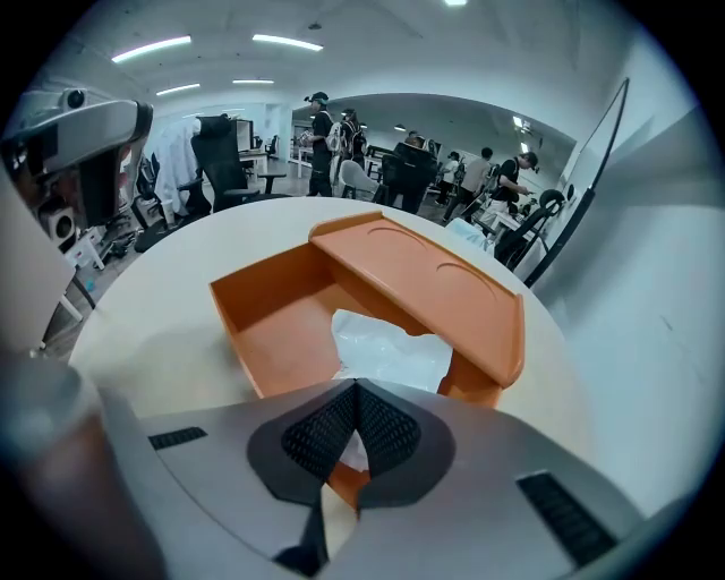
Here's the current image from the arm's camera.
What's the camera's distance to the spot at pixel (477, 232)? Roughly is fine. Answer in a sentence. The distance between the camera and the spot at pixel (477, 232) comes out to 3 feet.
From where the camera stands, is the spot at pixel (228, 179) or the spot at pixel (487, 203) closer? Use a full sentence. From the camera's viewpoint, the closer of the spot at pixel (228, 179) and the spot at pixel (487, 203) is the spot at pixel (228, 179).
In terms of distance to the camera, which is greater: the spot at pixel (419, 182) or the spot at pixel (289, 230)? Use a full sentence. Ranking the spot at pixel (419, 182) and the spot at pixel (289, 230) by depth, the farther comes out as the spot at pixel (419, 182).
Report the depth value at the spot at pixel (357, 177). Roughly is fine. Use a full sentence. The camera is separated from the spot at pixel (357, 177) by 5 feet.
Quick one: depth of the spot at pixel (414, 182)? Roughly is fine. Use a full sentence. In camera coordinates, the spot at pixel (414, 182) has a depth of 5 feet.
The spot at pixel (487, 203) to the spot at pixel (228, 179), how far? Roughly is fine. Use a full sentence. Taking depth into account, the spot at pixel (487, 203) and the spot at pixel (228, 179) are 9 feet apart.
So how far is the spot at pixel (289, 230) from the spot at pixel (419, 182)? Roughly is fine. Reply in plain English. Straight-line distance, the spot at pixel (289, 230) to the spot at pixel (419, 182): 5 feet.
